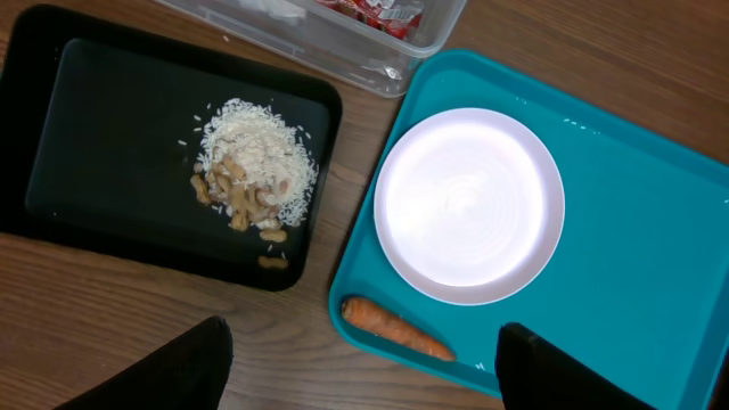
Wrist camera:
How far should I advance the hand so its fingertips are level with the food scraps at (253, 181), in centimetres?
24.2 cm
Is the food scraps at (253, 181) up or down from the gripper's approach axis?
down
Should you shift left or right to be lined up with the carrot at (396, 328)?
right
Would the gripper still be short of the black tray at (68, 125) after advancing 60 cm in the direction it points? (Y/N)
N
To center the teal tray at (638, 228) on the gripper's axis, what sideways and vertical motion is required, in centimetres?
right 29.1 cm, down 12.1 cm
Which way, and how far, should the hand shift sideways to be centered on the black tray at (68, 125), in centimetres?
left 27.1 cm
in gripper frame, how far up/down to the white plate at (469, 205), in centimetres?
down 9.0 cm
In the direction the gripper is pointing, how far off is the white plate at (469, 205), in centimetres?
26.1 cm
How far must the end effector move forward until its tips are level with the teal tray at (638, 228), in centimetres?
27.1 cm
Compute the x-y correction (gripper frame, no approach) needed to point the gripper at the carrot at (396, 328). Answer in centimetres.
right 2.9 cm, down 18.2 cm
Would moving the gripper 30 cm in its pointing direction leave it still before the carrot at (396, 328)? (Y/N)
N
